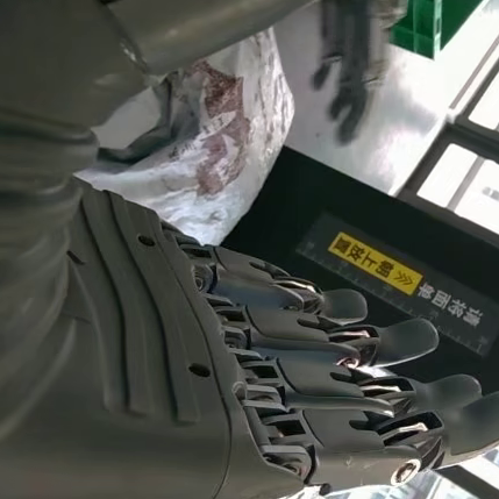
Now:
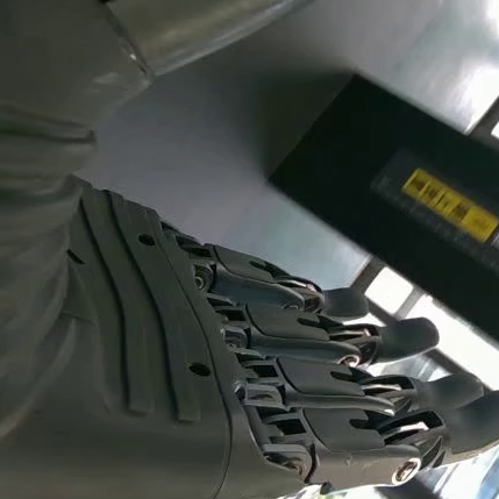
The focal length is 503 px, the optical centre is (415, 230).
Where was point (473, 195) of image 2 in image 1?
[398, 253]
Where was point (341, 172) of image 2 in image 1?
[266, 239]
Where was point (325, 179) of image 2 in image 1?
[249, 247]
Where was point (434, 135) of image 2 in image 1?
[357, 198]
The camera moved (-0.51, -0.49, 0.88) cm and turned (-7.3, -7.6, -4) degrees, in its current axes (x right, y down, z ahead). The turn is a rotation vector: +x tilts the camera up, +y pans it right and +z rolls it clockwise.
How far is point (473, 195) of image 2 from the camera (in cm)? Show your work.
Same point in image 1: (398, 253)
Lens distortion: small
Without the rotation = (398, 253) rotated by (7.3, 7.6, 4) degrees = (466, 190)
Shift in x = 466 - 473 = -7 px, too small to triangulate
Estimated depth ≈ 45.2 cm
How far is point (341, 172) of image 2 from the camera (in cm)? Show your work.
Same point in image 1: (266, 239)
Lens distortion: small
Without the rotation = (266, 239) rotated by (7.3, 7.6, 4) degrees = (337, 167)
Shift in y = 167 - 172 = -5 px, too small to triangulate
Estimated depth ≈ 48.1 cm
